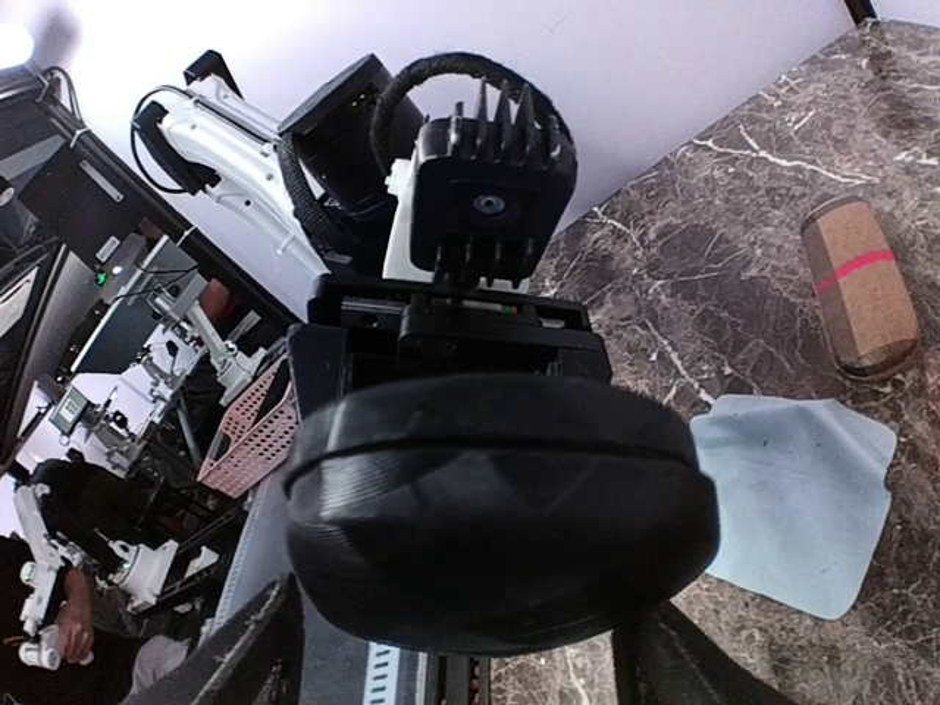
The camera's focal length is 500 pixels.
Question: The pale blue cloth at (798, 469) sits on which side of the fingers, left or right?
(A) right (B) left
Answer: (A) right

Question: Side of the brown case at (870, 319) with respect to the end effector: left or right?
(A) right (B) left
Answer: (A) right

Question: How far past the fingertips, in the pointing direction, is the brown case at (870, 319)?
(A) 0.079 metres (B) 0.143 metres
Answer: (B) 0.143 metres

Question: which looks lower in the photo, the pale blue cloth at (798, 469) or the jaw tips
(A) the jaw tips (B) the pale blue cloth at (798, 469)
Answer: (A) the jaw tips

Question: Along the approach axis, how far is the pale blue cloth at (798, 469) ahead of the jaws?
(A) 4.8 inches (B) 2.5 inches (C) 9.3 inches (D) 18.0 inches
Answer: (A) 4.8 inches

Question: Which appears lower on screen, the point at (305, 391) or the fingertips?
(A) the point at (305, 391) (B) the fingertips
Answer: (B) the fingertips

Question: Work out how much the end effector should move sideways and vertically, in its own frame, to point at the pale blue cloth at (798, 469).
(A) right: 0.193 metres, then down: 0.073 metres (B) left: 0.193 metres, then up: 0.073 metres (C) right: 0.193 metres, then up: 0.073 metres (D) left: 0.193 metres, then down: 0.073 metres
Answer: (A) right: 0.193 metres, then down: 0.073 metres

